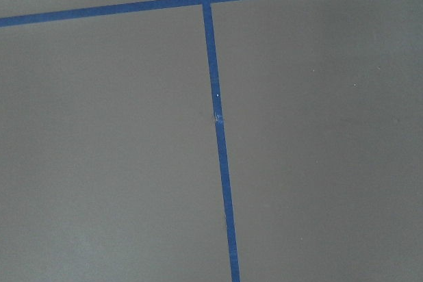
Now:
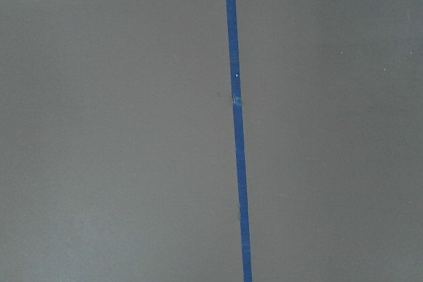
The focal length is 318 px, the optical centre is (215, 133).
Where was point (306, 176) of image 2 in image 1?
[287, 187]
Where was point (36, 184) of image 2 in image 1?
[34, 203]
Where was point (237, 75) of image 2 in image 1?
[218, 95]
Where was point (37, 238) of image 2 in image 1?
[35, 254]
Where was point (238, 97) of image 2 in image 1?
[220, 115]
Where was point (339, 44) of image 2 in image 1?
[311, 63]
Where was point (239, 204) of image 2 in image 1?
[225, 216]
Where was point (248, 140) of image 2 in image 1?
[231, 155]
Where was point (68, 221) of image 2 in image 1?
[64, 237]
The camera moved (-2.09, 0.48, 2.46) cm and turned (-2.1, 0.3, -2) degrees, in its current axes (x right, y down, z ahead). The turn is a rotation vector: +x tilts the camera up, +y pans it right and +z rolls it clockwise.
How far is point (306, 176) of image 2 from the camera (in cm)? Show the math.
In image 1: (287, 187)
Lens distortion: small
Corrected for the turn = (287, 187) rotated by (2.1, -0.3, 2) degrees = (283, 177)
Shift in x = 283 - 306 = -23 px
Pixels from centre = 283 - 215 = 68 px
Depth = (focal length × move right - pixels from centre × move ahead) / shift = (318 × (-2.09) - 68 × 2.46) / (-23) = (-664.62 - 167.28) / (-23) = -831.9 / (-23) = 36.2 cm
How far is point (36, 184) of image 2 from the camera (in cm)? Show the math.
In image 1: (34, 203)
Lens distortion: small
Corrected for the turn = (34, 203) rotated by (2.1, -0.3, 2) degrees = (31, 185)
Shift in x = 31 - 36 = -5 px, too small to triangulate
Depth by eye ≈ 36.1 cm
